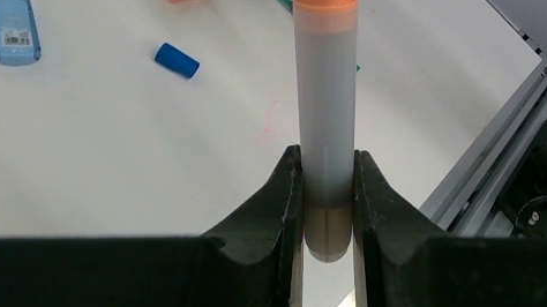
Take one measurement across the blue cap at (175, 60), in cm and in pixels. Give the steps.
Actual span ≈ 3.2 cm
Opposite edges: (158, 50), (194, 72)
Span in pixels = √((194 - 158)² + (72 - 50)²) = 42 px
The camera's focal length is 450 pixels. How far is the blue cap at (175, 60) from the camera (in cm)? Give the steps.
Distance from the camera = focal length · actual span / span in pixels = 450 · 3.2 / 42 = 34.3 cm
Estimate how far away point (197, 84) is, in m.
0.357
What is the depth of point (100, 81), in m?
0.319
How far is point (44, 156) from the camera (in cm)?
27.4
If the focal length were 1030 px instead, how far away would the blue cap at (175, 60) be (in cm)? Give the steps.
Distance from the camera = focal length · actual span / span in pixels = 1030 · 3.2 / 42 = 78.5 cm
